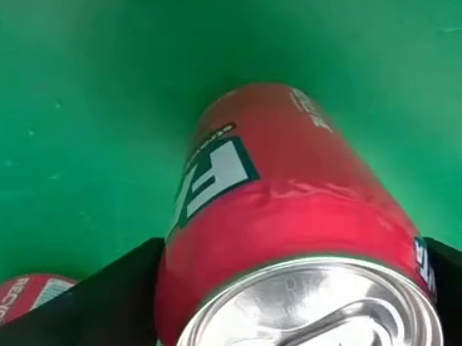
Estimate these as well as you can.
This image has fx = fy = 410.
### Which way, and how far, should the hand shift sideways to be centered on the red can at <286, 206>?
left 0.6 centimeters

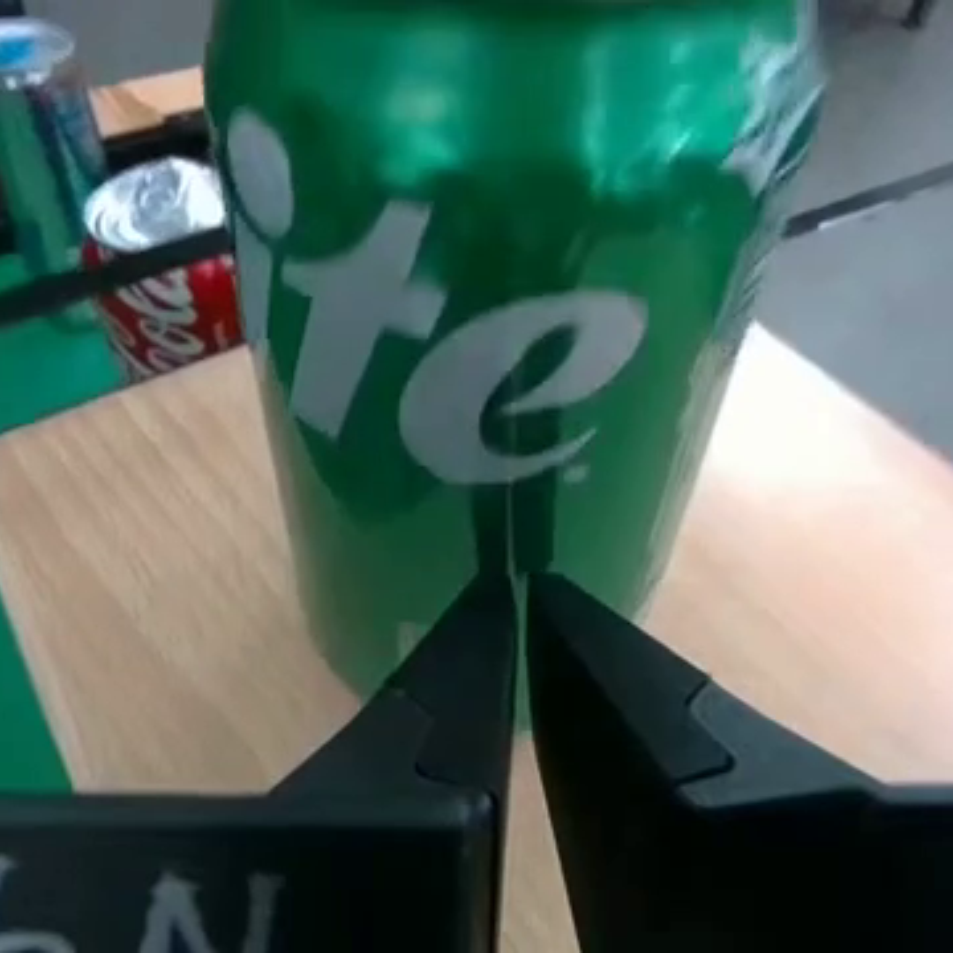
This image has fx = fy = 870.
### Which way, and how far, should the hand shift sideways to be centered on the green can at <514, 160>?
left 0.5 centimeters

